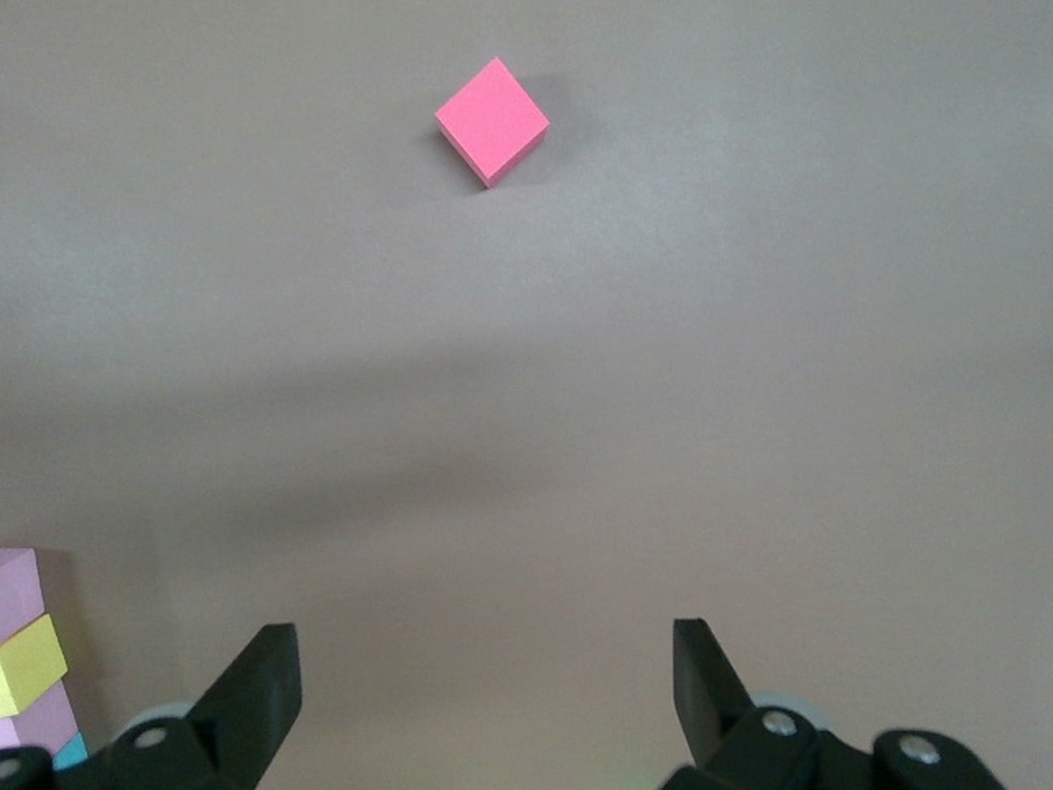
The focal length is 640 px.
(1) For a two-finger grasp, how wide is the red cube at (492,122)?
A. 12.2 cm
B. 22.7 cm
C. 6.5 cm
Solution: C.
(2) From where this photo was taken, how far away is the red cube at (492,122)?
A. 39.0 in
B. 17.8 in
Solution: B.
